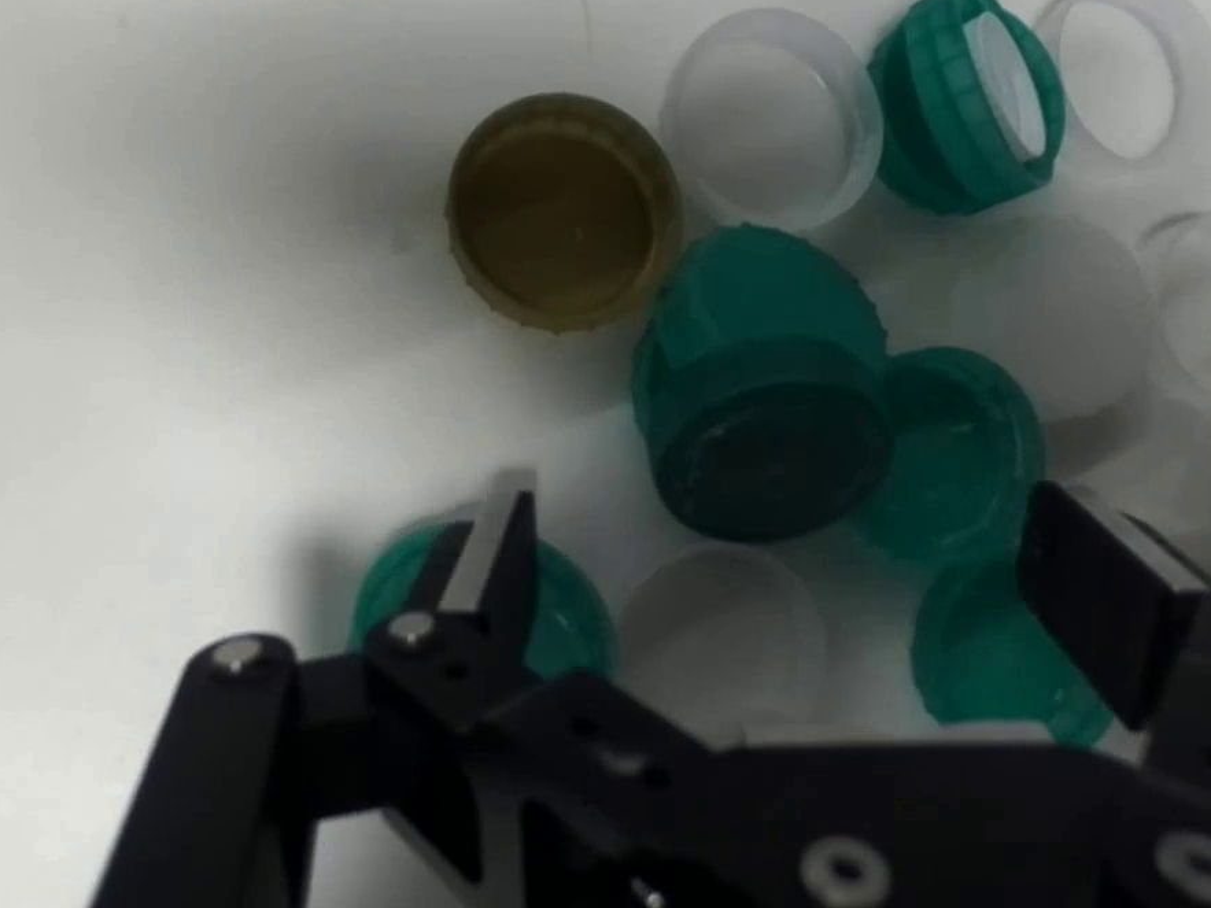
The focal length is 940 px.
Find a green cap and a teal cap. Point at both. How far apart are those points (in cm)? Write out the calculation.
Green cap: pixel (941, 519), depth ≈ 17.8 cm
Teal cap: pixel (575, 628), depth ≈ 16.0 cm
Offset in the image plane ≈ 7.1 cm
Depth offset = 17.8 - 16.0 = 1.8 cm
Distance = sqrt(offset in the image plane^2 + depth offset^2) = sqrt(7.1^2 + 1.8^2) = 7.3 cm
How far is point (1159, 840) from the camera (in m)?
0.071
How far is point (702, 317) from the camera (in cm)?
15.0
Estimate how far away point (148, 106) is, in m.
0.154
